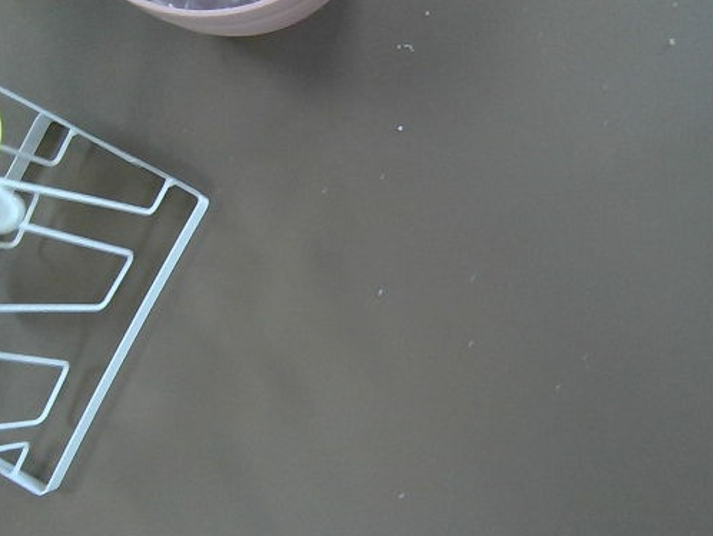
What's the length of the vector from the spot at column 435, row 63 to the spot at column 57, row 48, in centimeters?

26.4

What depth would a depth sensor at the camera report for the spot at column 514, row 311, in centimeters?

42.1

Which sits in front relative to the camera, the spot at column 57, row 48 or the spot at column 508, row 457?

spot at column 508, row 457

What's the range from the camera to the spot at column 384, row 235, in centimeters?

43.6

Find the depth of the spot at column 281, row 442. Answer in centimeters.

43.0

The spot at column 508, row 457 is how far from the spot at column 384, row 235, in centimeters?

16.2

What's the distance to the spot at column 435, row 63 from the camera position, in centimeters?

44.4

